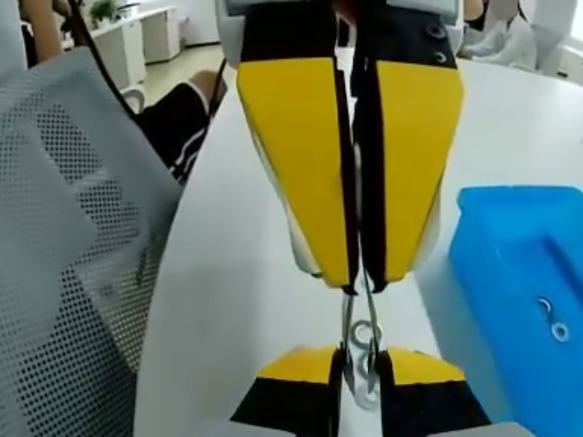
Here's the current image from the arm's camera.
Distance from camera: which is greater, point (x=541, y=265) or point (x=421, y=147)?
Point (x=541, y=265).
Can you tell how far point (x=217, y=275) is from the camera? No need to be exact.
~8 in.
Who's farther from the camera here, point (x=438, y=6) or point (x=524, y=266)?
Point (x=524, y=266).
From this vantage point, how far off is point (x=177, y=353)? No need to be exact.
~7 in.
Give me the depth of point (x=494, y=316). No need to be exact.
~6 in.
